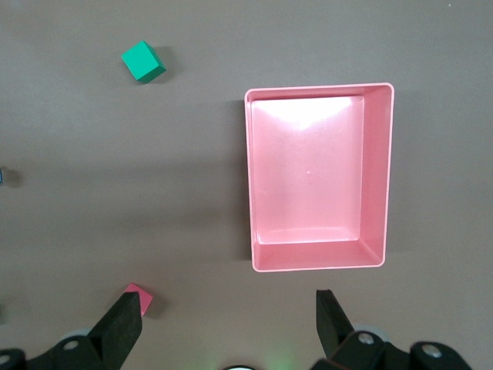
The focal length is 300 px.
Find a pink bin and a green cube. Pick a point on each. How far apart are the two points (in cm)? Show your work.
Pink bin: pixel (319, 140), depth ≈ 59.1 cm
Green cube: pixel (141, 59), depth ≈ 51.1 cm
Difference in the image plane ≈ 34.9 cm
Depth difference = 59.1 - 51.1 = 8.0 cm
Total distance = √(difference in the image plane² + depth difference²) = √(34.9² + 8.0²) = 35.8 cm
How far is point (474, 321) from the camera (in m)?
0.678
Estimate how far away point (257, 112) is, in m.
0.578
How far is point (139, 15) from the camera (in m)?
0.543
